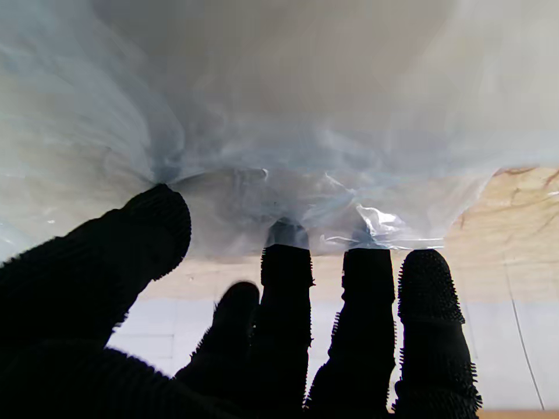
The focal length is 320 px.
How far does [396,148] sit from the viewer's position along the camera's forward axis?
0.265ft

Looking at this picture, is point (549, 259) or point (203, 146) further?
point (549, 259)

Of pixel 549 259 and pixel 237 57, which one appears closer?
pixel 237 57

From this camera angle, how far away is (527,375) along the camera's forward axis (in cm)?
33.2

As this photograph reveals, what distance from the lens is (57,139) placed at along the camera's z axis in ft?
0.258

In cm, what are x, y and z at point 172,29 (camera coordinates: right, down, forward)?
(-1.7, -2.8, 5.0)

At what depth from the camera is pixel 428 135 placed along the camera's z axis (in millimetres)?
76

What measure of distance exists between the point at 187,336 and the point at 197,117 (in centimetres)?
36.9

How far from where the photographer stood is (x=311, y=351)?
1.204ft

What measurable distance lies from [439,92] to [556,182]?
6.5 centimetres

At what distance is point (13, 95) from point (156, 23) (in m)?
0.040

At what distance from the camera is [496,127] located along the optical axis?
0.240ft

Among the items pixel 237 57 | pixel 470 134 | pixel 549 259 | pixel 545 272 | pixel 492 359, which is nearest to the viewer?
pixel 237 57

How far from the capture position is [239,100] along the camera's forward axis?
0.217ft

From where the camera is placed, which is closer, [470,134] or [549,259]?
[470,134]

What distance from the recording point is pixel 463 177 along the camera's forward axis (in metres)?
0.095

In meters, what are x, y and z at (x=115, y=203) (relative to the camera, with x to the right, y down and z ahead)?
(-0.056, -0.002, 0.108)

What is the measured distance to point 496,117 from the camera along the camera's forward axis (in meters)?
0.070

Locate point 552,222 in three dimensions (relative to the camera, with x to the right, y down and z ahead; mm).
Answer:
(109, 5, 129)

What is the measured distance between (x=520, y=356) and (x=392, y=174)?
375 millimetres

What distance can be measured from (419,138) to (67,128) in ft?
0.275

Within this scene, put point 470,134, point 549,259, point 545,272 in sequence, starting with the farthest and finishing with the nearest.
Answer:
point 545,272, point 549,259, point 470,134

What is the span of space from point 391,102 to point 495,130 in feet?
0.092
